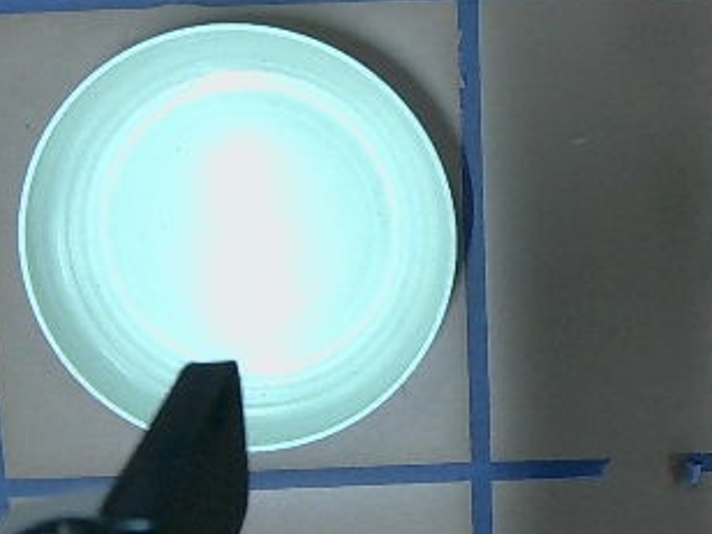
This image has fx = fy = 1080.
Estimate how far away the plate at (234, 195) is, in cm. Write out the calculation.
Real span ≈ 19.7 cm
Edges: (24, 186), (450, 280)
Span in the image = √((450 - 24)² + (280 - 186)²) = 436 px
Depth = focal length · real span / span in the image = 1080 · 19.7 / 436 = 48.8 cm
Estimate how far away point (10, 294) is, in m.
0.511
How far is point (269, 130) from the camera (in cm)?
49.5
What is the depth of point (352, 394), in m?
0.505
